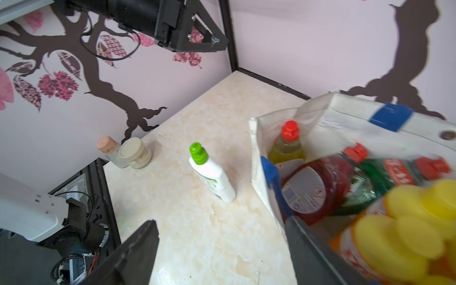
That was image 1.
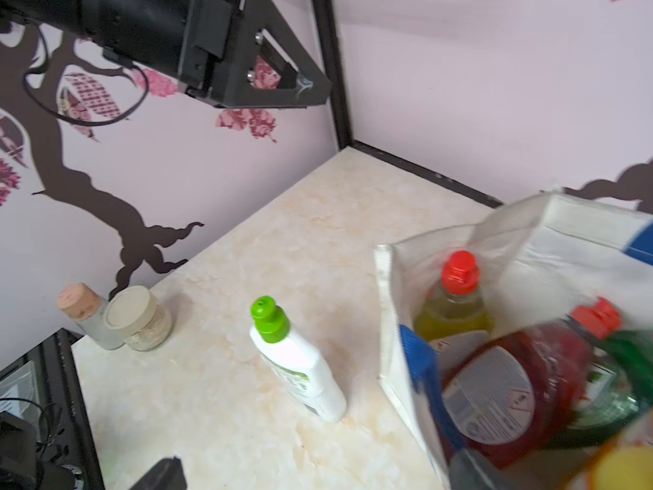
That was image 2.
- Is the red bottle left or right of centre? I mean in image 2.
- Right.
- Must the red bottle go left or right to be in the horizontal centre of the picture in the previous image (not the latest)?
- Left.
